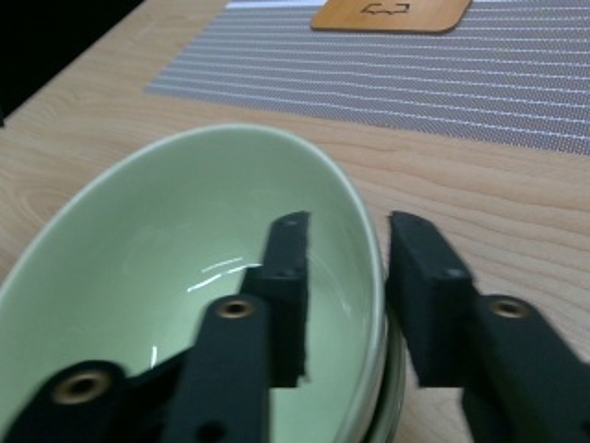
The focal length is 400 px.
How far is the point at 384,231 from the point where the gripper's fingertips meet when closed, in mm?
115

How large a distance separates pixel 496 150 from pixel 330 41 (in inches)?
7.59

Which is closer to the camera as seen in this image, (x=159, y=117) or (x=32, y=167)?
(x=159, y=117)

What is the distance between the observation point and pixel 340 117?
11.38 inches

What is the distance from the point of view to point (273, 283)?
0.071m

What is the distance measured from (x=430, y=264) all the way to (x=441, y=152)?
185 mm

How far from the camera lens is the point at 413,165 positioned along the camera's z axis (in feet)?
0.788

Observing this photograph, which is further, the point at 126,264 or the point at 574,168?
the point at 574,168

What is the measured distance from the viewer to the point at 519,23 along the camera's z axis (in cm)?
28.3

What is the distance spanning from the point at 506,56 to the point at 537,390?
28.1 centimetres

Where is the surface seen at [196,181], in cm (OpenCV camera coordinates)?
(-3.4, -1.4, 14.1)

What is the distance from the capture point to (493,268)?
18.8 cm

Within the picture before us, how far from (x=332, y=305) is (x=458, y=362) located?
0.090 meters

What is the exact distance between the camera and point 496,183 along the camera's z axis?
213mm

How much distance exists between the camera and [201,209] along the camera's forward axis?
0.151 m

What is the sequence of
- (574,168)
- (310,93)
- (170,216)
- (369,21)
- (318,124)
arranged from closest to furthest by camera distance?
(170,216), (574,168), (318,124), (310,93), (369,21)

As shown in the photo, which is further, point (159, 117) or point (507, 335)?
point (159, 117)

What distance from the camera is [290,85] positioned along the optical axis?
1.094 feet

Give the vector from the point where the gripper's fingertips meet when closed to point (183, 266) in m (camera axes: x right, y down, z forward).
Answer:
(-0.060, 0.012, 0.053)

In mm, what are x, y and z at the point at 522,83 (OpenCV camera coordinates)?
(146, -88, 248)

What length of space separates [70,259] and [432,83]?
247 mm

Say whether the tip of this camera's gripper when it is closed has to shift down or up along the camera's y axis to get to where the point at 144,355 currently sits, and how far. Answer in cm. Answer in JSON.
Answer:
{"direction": "down", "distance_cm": 4.8}

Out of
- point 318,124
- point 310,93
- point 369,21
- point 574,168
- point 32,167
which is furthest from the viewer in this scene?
point 32,167

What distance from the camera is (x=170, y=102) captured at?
38.5 cm

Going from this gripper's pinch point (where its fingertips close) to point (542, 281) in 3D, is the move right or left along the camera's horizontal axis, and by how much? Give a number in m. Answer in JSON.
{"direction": "right", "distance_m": 0.098}

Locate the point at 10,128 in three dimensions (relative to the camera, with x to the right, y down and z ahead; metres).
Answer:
(-0.328, -0.107, 0.477)

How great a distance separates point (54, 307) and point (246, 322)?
0.091m
